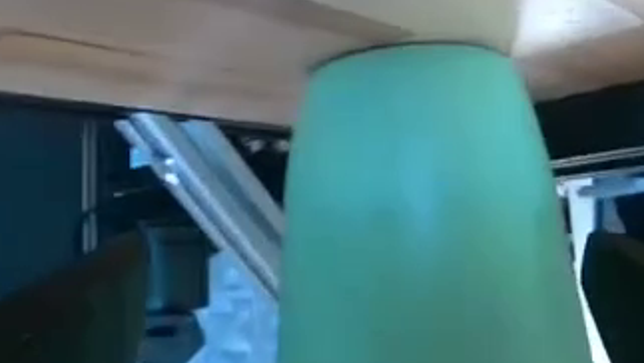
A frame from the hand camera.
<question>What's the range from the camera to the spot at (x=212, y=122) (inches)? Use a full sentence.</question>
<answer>Relative to the camera, the spot at (x=212, y=122) sits at a depth of 10.4 in.</answer>
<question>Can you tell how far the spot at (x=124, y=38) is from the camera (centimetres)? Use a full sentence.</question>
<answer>Measured from the camera, the spot at (x=124, y=38) is 16.1 cm away.</answer>
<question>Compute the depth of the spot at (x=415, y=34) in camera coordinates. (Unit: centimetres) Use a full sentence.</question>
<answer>The range from the camera to the spot at (x=415, y=34) is 17.0 cm.</answer>
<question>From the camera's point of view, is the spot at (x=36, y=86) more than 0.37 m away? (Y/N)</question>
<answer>N</answer>
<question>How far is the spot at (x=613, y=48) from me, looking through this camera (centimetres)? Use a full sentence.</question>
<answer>The spot at (x=613, y=48) appears at a camera distance of 19.8 cm.</answer>
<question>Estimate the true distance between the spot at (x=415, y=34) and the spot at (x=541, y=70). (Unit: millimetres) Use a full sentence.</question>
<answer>The estimated distance from the spot at (x=541, y=70) to the spot at (x=415, y=34) is 70 mm.</answer>
